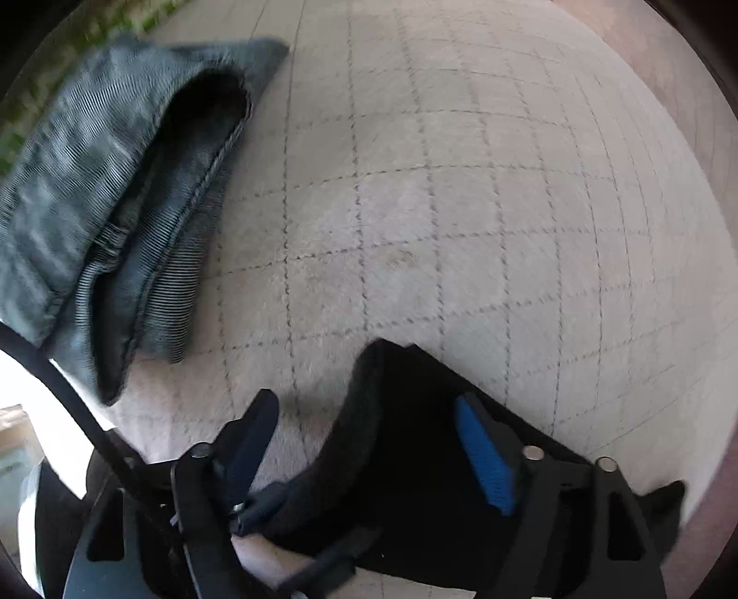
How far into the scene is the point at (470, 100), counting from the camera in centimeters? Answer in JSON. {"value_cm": 11}
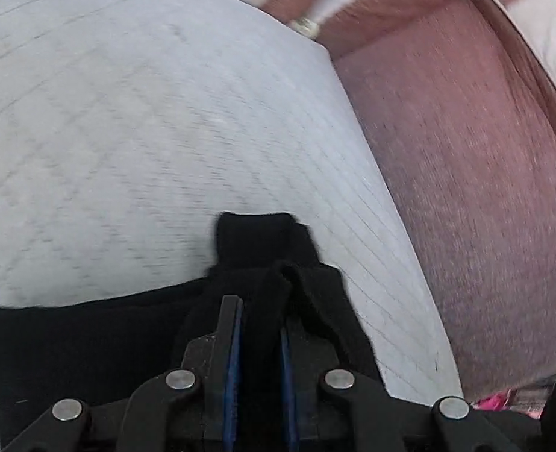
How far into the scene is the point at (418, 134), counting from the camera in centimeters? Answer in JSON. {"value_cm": 62}
